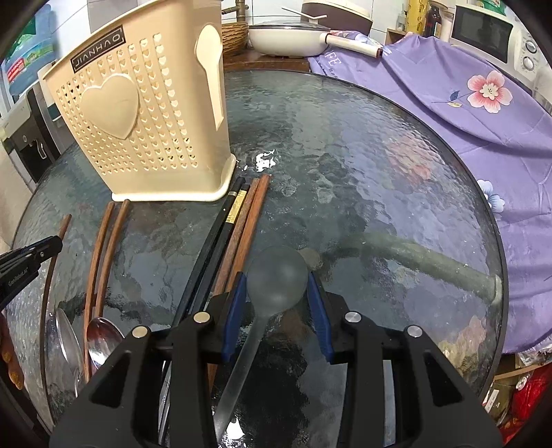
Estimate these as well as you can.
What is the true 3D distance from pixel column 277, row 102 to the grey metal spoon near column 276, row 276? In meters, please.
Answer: 0.284
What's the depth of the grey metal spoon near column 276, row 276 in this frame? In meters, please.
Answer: 0.124
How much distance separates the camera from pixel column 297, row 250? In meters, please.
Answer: 0.147
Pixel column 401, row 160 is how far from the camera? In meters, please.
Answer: 0.213
